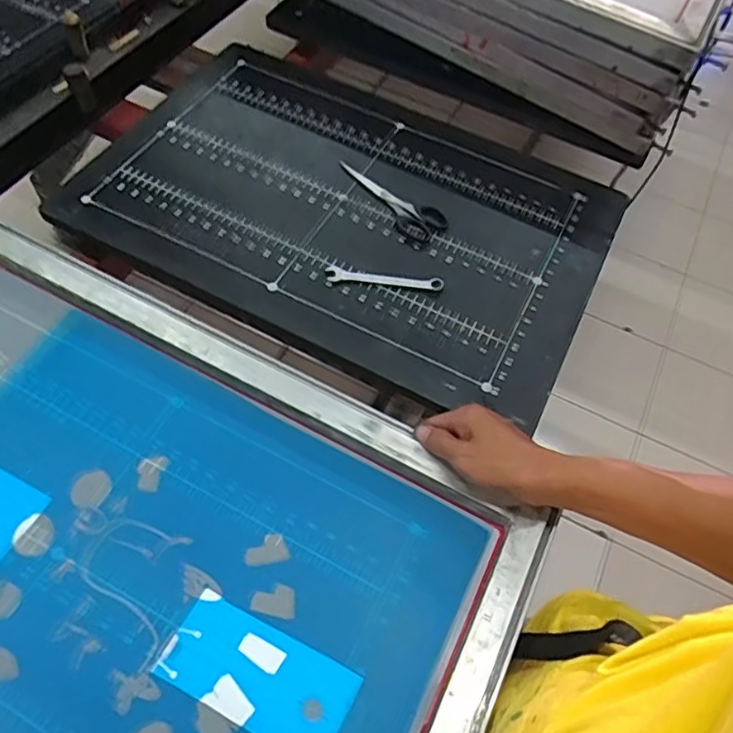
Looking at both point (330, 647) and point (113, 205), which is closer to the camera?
point (330, 647)

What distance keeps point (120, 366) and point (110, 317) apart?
0.05 meters

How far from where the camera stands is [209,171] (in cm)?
76.9

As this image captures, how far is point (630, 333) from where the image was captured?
182.1cm

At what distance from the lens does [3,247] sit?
0.63 meters

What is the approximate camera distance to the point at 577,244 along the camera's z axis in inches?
28.90

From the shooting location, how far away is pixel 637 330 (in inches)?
71.94

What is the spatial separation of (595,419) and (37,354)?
1444mm

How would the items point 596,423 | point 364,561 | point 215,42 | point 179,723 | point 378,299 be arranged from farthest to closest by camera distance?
point 596,423 → point 215,42 → point 378,299 → point 364,561 → point 179,723

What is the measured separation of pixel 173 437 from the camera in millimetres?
561

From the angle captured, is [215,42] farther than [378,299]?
Yes

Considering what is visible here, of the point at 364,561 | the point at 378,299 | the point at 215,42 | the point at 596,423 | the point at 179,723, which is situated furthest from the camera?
the point at 596,423

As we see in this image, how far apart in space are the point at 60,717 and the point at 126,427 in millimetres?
231

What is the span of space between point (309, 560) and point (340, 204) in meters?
0.43

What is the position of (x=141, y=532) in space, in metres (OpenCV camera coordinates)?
(-0.188, 0.139, 0.512)

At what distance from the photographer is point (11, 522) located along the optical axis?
508 millimetres

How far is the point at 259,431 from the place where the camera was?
564 mm

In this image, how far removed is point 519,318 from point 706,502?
28.7cm

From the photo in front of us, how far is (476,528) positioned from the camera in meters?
0.54

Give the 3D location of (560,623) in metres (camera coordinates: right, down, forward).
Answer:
(0.157, 0.208, 0.496)

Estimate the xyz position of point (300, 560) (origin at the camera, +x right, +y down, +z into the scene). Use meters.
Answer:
(-0.055, 0.161, 0.510)

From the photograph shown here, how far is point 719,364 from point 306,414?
164.1 cm

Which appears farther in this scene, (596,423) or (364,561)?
(596,423)
